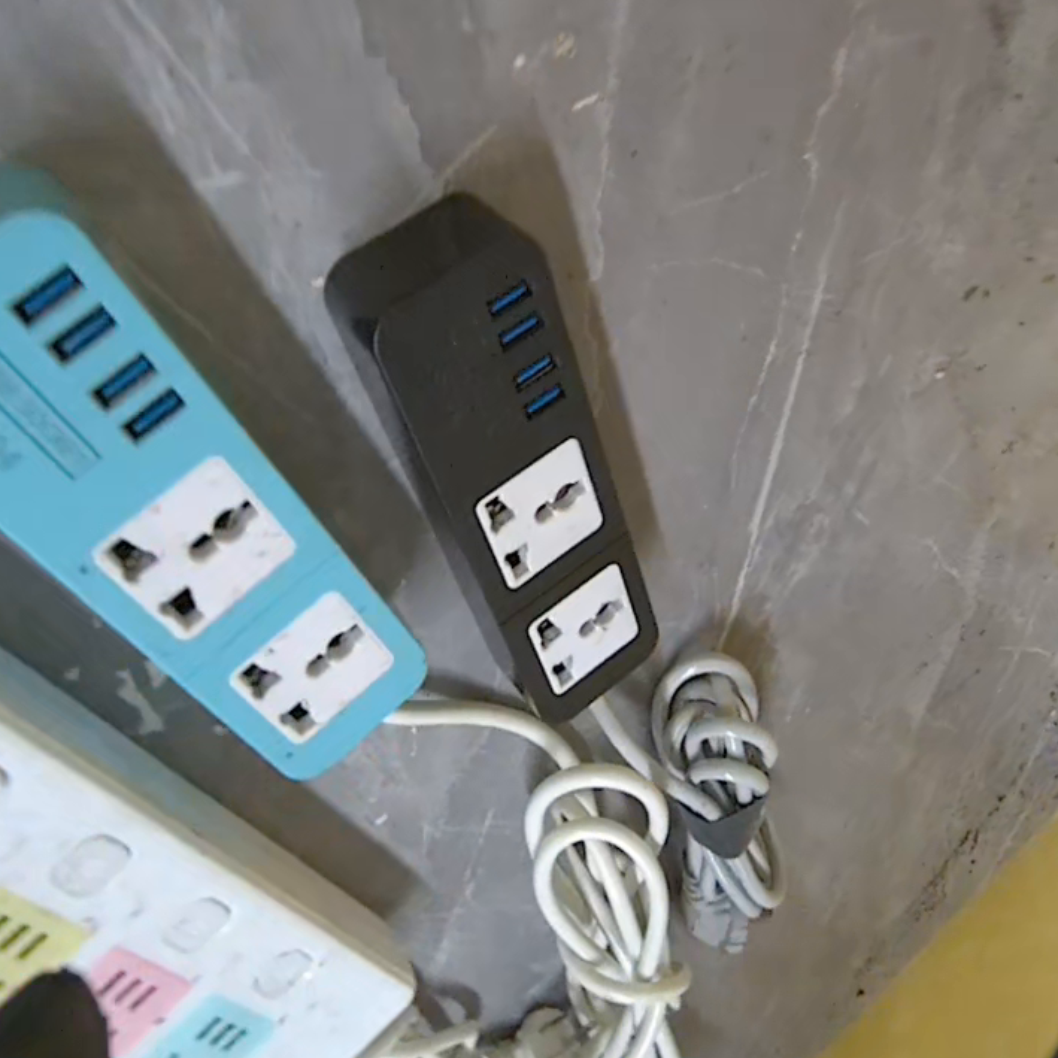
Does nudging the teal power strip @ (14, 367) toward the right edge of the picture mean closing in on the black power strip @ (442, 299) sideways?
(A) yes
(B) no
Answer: A
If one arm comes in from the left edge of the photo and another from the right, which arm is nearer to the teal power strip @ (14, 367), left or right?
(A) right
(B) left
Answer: B
